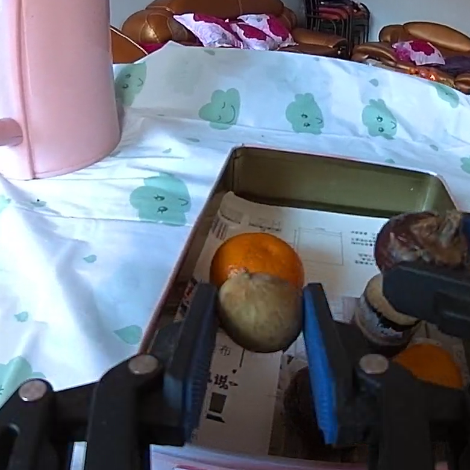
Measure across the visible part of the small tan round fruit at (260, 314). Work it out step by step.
Physical size ~ 2.5 cm
Edge pixels: (260, 273), (260, 352)
Size in pixels = 352 - 273 = 79 px
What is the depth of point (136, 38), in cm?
231.3
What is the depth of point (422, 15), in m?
3.63
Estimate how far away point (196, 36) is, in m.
2.33
